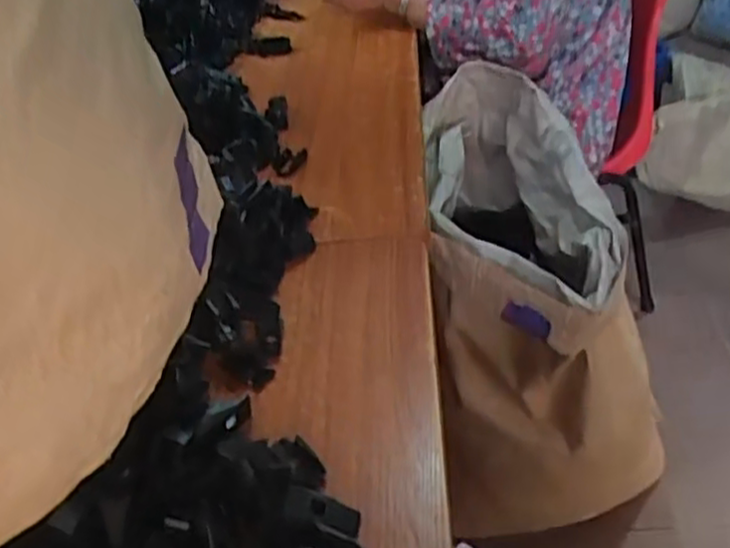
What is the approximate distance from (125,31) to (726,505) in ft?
3.262

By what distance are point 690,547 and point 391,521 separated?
0.781m

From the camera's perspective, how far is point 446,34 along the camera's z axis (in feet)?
3.511

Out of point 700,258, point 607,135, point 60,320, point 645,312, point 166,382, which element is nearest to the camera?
point 60,320

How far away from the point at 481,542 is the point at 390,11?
0.775 meters

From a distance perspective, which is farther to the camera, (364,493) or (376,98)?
(376,98)

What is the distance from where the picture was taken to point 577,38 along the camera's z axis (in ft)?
3.651

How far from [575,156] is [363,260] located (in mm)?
334

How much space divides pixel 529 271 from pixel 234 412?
34.9 cm

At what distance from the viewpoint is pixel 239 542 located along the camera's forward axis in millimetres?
381

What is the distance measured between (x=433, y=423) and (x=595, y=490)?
1.886 feet

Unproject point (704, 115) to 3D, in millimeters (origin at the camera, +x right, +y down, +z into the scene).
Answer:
(717, -334, 1568)

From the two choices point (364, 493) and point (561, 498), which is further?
point (561, 498)

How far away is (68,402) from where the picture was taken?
1.244 feet

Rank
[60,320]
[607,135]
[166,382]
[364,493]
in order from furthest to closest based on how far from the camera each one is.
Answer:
[607,135] > [166,382] > [364,493] > [60,320]

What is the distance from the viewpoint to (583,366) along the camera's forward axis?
2.322 feet

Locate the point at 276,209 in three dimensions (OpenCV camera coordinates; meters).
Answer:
(-0.077, -0.056, 0.646)

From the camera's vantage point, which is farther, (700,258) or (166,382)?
(700,258)

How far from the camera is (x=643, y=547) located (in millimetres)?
1010

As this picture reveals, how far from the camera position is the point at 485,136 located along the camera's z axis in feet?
3.297

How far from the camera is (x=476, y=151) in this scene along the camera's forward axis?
99.7 centimetres

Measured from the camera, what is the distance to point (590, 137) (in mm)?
1157

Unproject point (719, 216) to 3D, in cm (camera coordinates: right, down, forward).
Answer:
(78.9, -12.8, 165.7)
